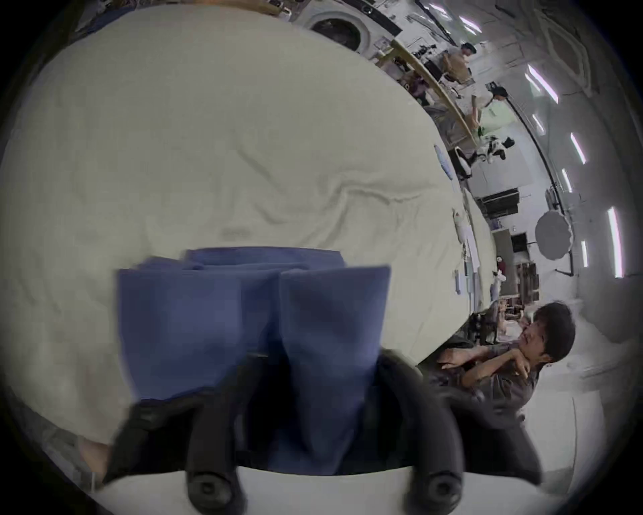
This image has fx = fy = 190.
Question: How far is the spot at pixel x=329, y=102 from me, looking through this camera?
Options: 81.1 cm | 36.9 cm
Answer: 36.9 cm

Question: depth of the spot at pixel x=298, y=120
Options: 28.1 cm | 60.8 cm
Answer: 28.1 cm

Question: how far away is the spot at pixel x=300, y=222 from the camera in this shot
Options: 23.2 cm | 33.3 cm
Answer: 23.2 cm

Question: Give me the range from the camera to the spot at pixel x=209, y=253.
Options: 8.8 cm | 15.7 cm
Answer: 15.7 cm

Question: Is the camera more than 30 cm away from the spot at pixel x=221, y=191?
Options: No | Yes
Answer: No

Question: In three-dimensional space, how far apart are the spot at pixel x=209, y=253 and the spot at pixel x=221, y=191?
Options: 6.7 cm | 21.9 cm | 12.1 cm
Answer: 6.7 cm

